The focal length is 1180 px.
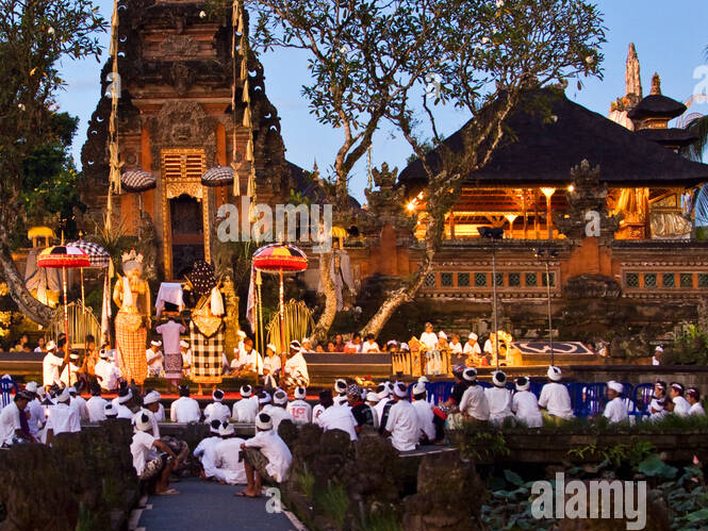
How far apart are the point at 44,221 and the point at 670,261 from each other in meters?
17.1

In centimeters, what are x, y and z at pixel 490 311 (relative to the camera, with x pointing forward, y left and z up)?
(3200, -364, -123)

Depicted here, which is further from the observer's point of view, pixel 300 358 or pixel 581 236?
pixel 581 236

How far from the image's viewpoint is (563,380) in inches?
834

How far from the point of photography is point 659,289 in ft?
107

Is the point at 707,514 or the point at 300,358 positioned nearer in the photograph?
the point at 707,514

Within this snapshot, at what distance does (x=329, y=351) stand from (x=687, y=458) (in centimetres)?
1195

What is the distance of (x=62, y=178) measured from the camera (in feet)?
159

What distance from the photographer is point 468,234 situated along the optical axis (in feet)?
136

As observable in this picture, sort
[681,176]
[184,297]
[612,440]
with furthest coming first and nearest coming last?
[681,176], [184,297], [612,440]

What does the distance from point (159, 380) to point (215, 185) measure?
1000 centimetres

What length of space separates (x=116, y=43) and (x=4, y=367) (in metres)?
13.0

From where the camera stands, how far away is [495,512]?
1352 centimetres

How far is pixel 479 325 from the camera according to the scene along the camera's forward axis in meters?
30.5

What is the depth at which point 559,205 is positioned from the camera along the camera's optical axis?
133 ft

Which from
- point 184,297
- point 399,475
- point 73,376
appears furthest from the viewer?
point 184,297

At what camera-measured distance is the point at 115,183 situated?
3206 centimetres

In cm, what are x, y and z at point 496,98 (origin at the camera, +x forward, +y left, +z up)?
(2995, -356, 419)

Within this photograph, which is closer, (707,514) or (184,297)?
(707,514)

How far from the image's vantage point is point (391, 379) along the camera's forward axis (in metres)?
22.0

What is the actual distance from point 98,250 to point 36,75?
26.1ft

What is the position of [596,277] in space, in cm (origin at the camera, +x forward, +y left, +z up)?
(3220, -649, -32)

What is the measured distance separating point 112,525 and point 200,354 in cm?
1426
